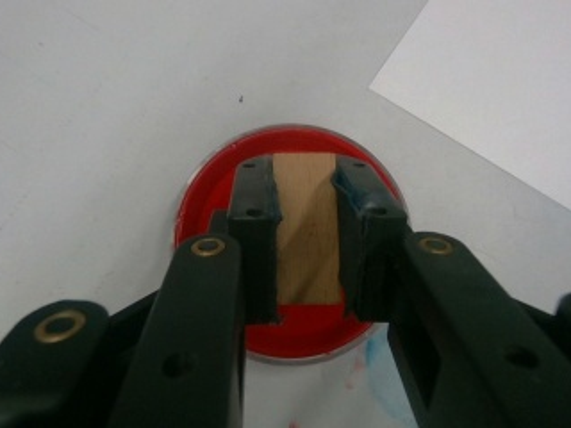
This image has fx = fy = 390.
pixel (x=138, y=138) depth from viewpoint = 15.1 centimetres
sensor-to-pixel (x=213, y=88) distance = 15.4 centimetres
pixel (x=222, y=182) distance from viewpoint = 13.3 centimetres
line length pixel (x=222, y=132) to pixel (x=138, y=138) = 3.3 centimetres
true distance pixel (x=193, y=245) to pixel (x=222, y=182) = 5.7 centimetres
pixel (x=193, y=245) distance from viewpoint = 7.8 centimetres
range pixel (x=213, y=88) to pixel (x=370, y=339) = 11.2 centimetres
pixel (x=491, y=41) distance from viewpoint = 15.4 centimetres
